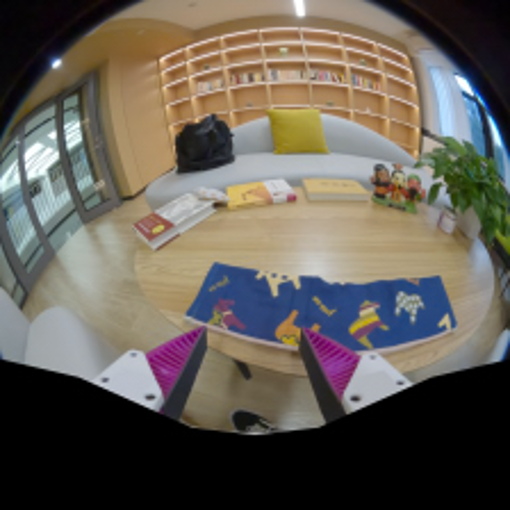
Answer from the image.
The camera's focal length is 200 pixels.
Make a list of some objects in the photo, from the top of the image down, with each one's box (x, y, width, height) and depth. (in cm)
- yellow pillow: [266, 109, 62, 46]; 118.7 cm
- black bag: [175, 114, 60, 59]; 100.6 cm
- light gray sofa: [146, 114, 287, 95]; 125.2 cm
- colorful figurine: [371, 164, 21, 41]; 48.8 cm
- colorful figurine: [389, 164, 16, 45]; 48.5 cm
- colorful figurine: [405, 173, 21, 41]; 45.0 cm
- tan book: [303, 178, 68, 22]; 56.2 cm
- yellow book: [225, 180, 71, 29]; 58.6 cm
- red and white book: [132, 194, 84, 56]; 46.3 cm
- blue patterned cloth: [187, 262, 271, 89]; 29.9 cm

